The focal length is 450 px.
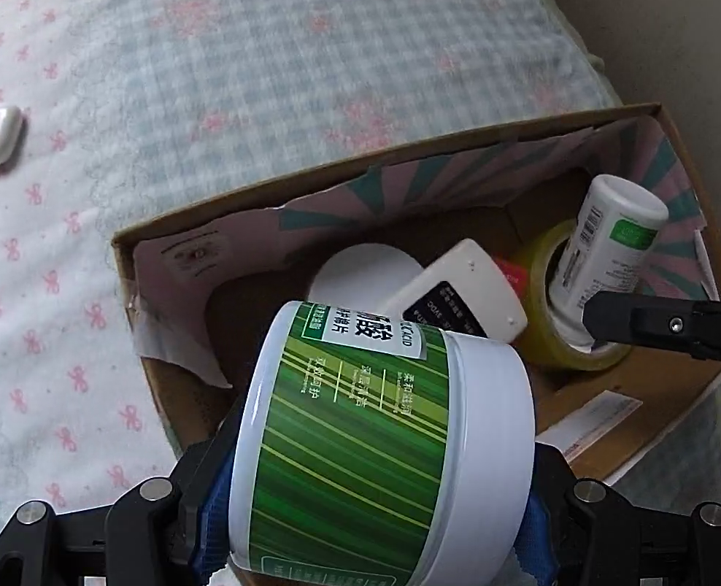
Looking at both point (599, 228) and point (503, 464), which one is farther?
point (599, 228)

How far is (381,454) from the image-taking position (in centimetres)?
7.6

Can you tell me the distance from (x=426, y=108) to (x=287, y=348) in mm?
257

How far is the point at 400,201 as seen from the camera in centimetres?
22.7

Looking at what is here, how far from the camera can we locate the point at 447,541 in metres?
0.076

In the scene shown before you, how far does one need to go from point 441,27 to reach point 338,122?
5.14 inches

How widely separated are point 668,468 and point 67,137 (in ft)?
1.692

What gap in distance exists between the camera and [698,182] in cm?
21.9

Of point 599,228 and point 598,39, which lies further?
point 598,39

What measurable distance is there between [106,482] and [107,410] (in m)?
0.044

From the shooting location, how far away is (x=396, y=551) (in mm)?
76

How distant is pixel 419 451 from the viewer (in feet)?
0.253

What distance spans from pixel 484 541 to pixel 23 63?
1.257 ft

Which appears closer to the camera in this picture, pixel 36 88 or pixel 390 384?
pixel 390 384

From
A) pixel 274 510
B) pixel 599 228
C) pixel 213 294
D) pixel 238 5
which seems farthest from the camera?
pixel 238 5

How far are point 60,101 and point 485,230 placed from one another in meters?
0.304

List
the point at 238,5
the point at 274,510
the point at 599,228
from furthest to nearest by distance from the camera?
the point at 238,5, the point at 599,228, the point at 274,510

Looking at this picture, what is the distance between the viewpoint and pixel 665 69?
0.423 meters

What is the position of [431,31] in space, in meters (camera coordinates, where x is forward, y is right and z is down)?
(0.306, 0.054, -0.205)

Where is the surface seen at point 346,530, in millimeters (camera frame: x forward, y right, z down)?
(75, -3, 44)

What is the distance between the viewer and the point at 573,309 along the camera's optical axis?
240 mm

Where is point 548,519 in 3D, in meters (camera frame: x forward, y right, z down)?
(0.071, 0.035, 0.042)

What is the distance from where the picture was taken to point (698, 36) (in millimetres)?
355
